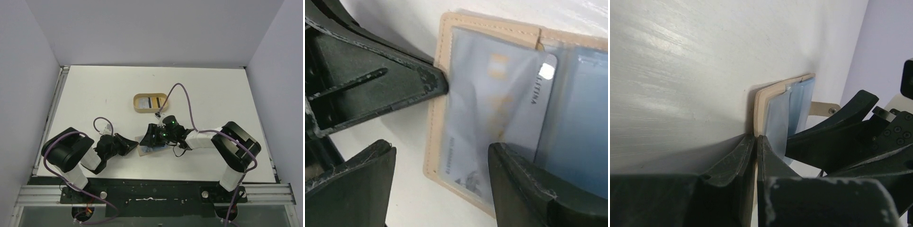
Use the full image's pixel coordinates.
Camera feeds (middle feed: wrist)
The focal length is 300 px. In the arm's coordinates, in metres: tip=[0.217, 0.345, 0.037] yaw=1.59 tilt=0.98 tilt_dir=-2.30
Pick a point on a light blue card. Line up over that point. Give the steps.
Light blue card: pixel (494, 102)
Spot straight below the gripper: (480, 134)
Gap right in the image ≈ 0.009 m
Gap up in the image ≈ 0.021 m
Image right, in the arm's axes = (cos(yaw), sin(yaw)) = (cos(1.59), sin(1.59)) = (-0.019, 1.000)
Image up, in the arm's axes = (-sin(yaw), cos(yaw)) = (-1.000, -0.019)
Move = gap right × image right + gap up × image up = 0.009 × (-0.019, 1.000) + 0.021 × (-1.000, -0.019) = (-0.021, 0.009) m
Target = tip + move = (0.217, 0.345) + (-0.021, 0.009) = (0.196, 0.354) m
Length of the move = √((-0.021)² + 0.009²) = 0.023 m
Lined up before the move (within 0.02 m)? 0.023 ≥ 0.02, so no
